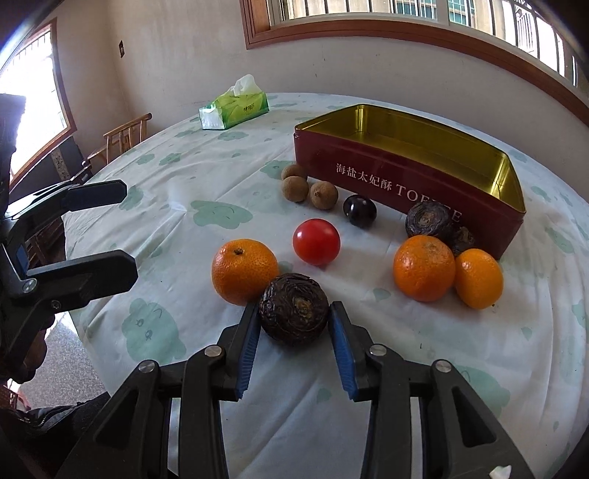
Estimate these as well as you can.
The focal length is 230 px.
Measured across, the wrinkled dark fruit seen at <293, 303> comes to 4 centimetres.
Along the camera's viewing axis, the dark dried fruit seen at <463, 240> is 13 centimetres out.
